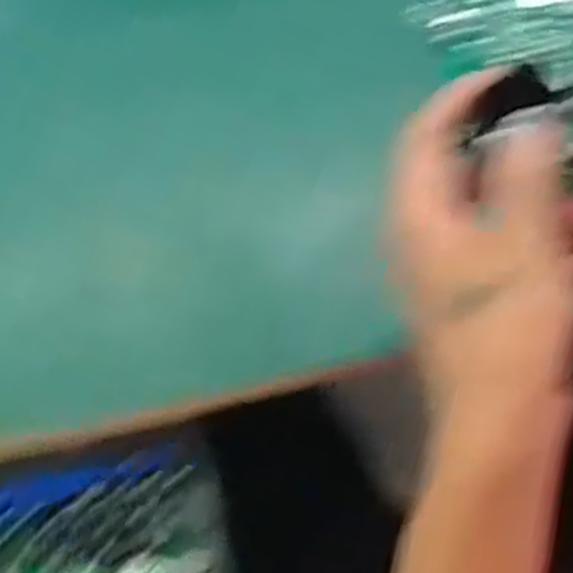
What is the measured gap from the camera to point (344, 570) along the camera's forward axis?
0.69 meters

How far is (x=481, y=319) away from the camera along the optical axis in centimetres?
33.3

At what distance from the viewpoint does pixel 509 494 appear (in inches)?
12.79

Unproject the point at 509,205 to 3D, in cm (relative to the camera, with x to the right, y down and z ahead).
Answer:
(8.7, -3.2, 37.2)

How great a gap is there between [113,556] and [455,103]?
1.071 feet

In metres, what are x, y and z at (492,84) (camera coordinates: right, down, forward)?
(0.084, -0.083, 0.386)

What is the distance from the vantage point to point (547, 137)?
0.37 meters

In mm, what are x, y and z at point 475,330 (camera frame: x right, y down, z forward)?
(65, 15, 332)

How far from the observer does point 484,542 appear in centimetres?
32.2

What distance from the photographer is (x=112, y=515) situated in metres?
0.55

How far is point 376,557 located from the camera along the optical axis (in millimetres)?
688

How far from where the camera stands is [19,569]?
0.53m

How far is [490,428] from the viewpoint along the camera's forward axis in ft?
1.07
